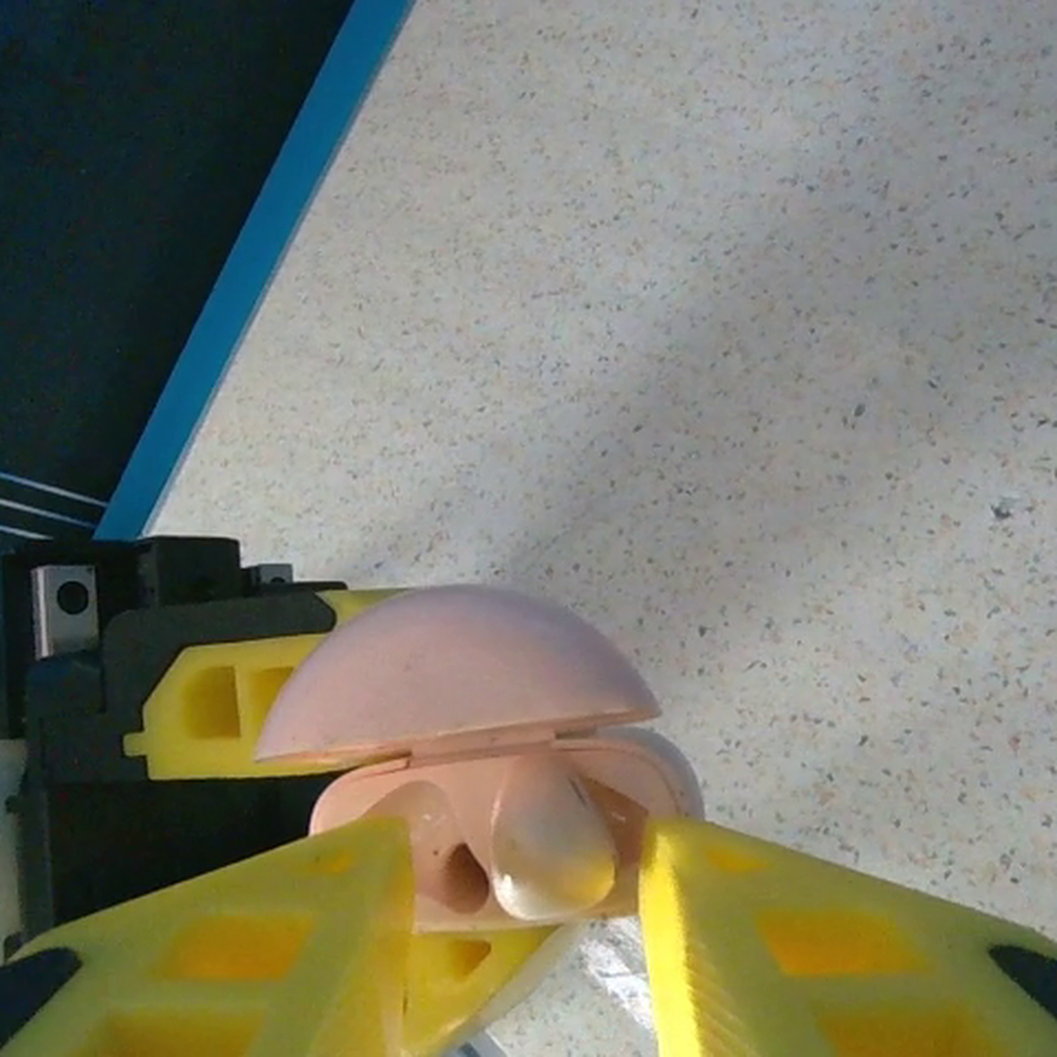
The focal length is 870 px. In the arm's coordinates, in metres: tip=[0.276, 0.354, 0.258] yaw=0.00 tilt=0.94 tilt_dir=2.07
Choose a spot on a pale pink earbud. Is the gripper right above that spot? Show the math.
Pale pink earbud: pixel (542, 848)
Spot straight below the gripper: (536, 856)
Offset right in the image ≈ 0.000 m
Offset up in the image ≈ 0.001 m
Image right, in the arm's axes = (cos(yaw), sin(yaw)) = (cos(0.00), sin(0.00)) = (1.000, 0.000)
Image up, in the arm's axes = (-sin(yaw), cos(yaw)) = (0.000, 1.000)
Move = offset right · image right + offset up · image up = 0.000 · (1.000, 0.000) + 0.001 · (0.000, 1.000) = (0.000, 0.001) m
Goal = tip + move = (0.276, 0.354) + (0.000, 0.001) = (0.276, 0.355) m
Length of the move = √(0.000² + 0.001²) = 0.001 m
Lined up (within 0.02 m)? 0.001 < 0.02, so yes
